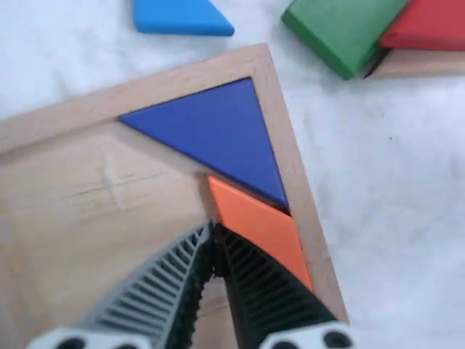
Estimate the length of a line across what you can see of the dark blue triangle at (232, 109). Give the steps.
Actual size: about 3.5 cm
Opposite edges: (203, 163), (249, 78)
Size in pixels = sqrt((249 - 203)^2 + (163 - 78)^2) = 97 px
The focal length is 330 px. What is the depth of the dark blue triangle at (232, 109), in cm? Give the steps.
Distance = focal length * actual size / size in pixels = 330 * 3.5 / 97 = 11.9 cm
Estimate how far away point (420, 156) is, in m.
0.14
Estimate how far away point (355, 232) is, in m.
0.13
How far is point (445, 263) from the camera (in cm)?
14.0
